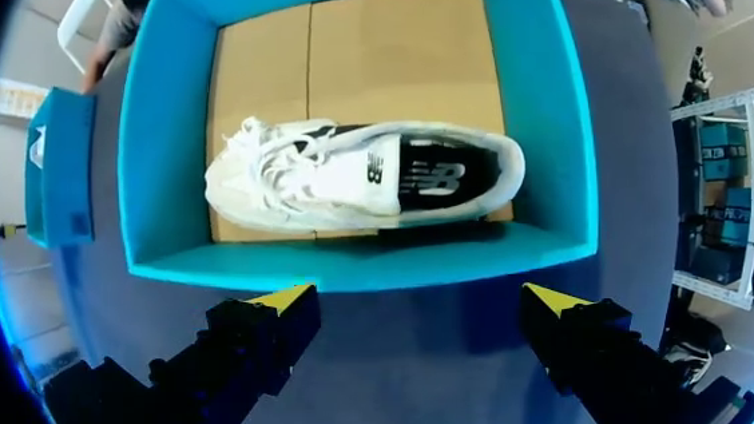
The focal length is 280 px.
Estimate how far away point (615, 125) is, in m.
0.30
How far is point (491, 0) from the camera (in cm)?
26.2
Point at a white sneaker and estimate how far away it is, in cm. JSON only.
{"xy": [348, 179], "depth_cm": 18.7}
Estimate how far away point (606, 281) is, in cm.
30.0
